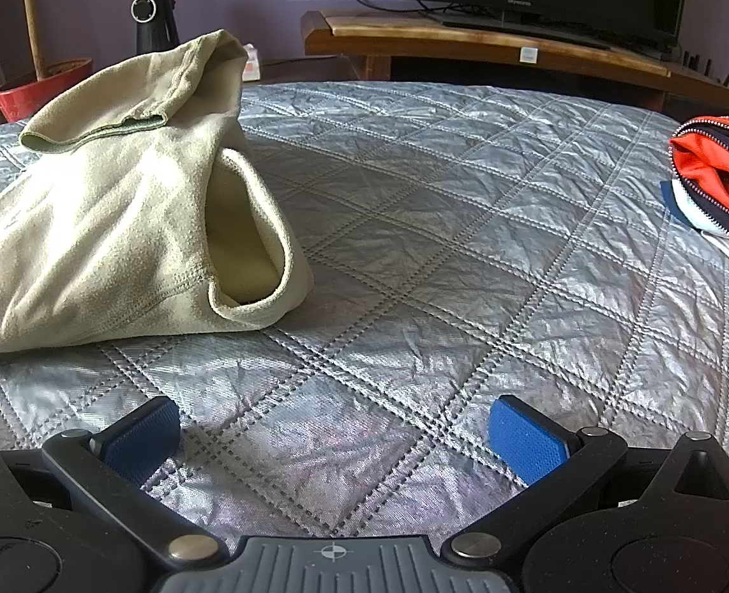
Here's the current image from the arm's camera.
What's the z-distance of pixel (623,314) from the camera? Answer: 182 millimetres
Give me the range from the camera to pixel (304,331). Answer: 168 millimetres
Along the viewing direction, how far away is pixel (556,368)? Answer: 158 millimetres
Can you tell if pixel (485,102) is more than 300 millimetres away from the camera? Return a boolean. Answer: true
What's the camera's distance to pixel (94,15)? Answer: 923 millimetres
How far from pixel (94,15) is pixel (304,331)? Answer: 1249 millimetres
